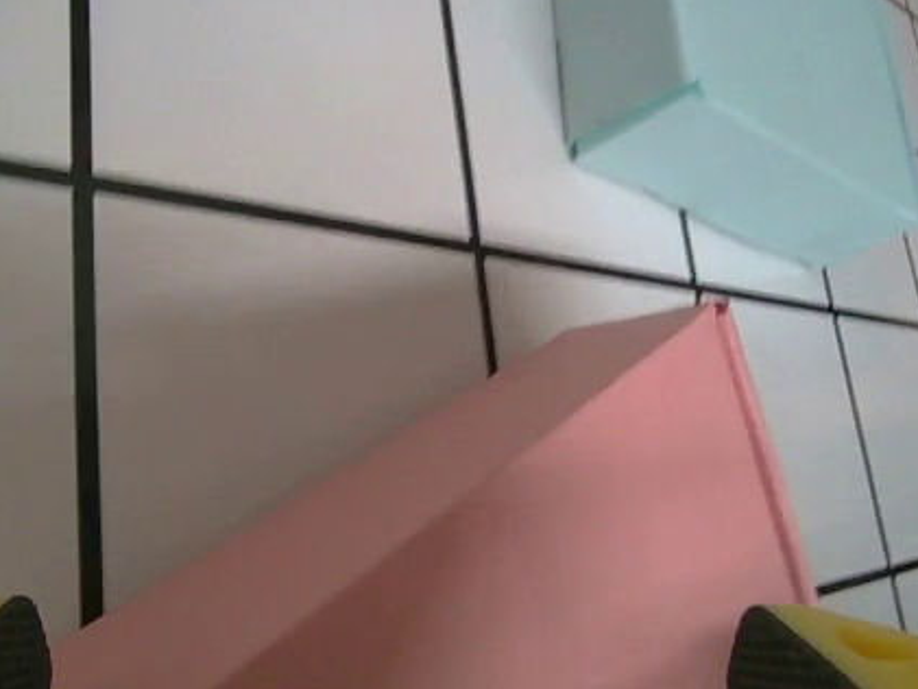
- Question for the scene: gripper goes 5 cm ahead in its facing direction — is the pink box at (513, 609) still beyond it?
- no
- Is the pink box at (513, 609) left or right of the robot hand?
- From what I can see, right.
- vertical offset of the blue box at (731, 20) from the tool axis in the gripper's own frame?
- Move 4.3 cm up.
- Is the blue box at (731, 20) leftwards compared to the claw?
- no
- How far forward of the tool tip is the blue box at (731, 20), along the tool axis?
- 18.8 cm forward.
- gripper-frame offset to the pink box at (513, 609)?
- Move 2.0 cm right, 2.8 cm down and 3.3 cm forward.
